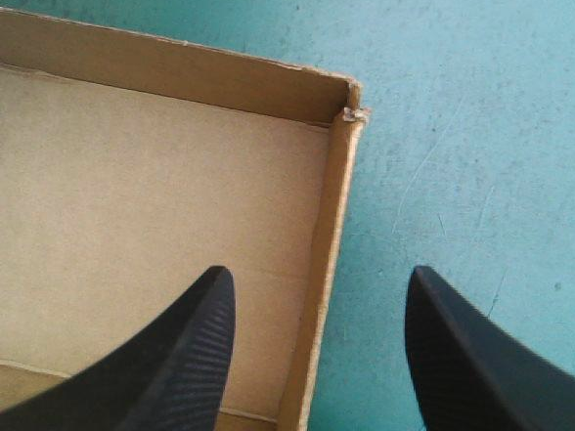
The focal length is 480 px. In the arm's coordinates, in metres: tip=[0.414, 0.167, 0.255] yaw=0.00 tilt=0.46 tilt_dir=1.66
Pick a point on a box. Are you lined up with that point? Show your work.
Box: at (161, 159)
Going straight down, the gripper lands at: (323, 257)
Error right in the picture ≈ -0.099 m
Error up in the picture ≈ 0.055 m
Picture right, in the arm's axes = (cos(yaw), sin(yaw)) = (cos(0.00), sin(0.00)) = (1.000, 0.000)
Picture up, in the arm's axes = (-sin(yaw), cos(yaw)) = (0.000, 1.000)
Move = error right × picture right + error up × picture up = -0.099 × (1.000, 0.000) + 0.055 × (0.000, 1.000) = (-0.099, 0.055) m
Goal = tip + move = (0.414, 0.167) + (-0.099, 0.055) = (0.315, 0.222) m
Length of the move = √((-0.099)² + 0.055²) = 0.113 m
Lined up (within 0.02 m)? 0.113 ≥ 0.02, so no
